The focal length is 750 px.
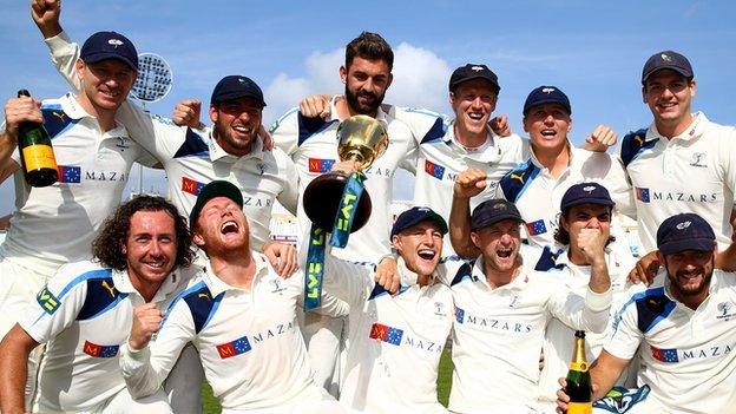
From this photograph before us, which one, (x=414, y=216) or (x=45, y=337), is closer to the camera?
(x=45, y=337)

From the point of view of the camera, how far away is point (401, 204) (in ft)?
38.2

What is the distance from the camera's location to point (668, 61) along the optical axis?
5.31 m

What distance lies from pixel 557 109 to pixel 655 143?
0.75 meters

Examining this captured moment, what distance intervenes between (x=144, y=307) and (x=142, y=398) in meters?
0.70

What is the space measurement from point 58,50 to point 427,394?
3.49 meters

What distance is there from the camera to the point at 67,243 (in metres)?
4.93

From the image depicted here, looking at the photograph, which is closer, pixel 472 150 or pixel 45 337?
pixel 45 337

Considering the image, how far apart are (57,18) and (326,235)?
252 cm

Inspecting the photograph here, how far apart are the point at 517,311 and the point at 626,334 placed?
734 millimetres

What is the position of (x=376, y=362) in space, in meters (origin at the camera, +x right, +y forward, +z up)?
(0.06, 4.81, -1.00)

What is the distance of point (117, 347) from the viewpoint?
4.36 meters

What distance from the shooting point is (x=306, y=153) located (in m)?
5.57

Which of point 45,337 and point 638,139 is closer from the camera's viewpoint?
point 45,337

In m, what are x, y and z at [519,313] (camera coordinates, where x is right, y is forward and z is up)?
(0.99, 4.91, -0.70)

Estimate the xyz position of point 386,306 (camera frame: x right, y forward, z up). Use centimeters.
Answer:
(12, 491, -65)

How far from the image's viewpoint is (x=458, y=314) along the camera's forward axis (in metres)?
4.97

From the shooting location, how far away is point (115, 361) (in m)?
4.41

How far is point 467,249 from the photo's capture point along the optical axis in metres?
5.42

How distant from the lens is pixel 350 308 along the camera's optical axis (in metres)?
5.00

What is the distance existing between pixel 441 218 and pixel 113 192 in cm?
222
